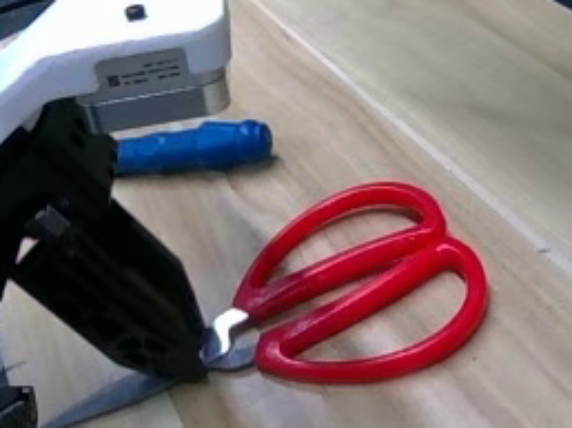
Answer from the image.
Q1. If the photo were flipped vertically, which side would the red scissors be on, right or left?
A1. Right.

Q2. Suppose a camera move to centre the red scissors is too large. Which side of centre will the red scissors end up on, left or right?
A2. Left.

